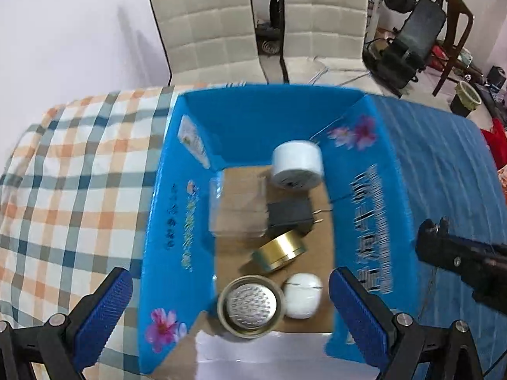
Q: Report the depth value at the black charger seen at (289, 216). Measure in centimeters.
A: 26.5 cm
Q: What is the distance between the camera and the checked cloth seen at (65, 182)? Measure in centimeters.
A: 39.6 cm
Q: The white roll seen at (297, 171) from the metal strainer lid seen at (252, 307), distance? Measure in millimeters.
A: 162 mm
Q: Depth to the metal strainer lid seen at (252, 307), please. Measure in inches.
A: 8.8 in
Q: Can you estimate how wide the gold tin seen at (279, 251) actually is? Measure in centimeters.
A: 3.2 cm
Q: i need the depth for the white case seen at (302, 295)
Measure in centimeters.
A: 25.1 cm
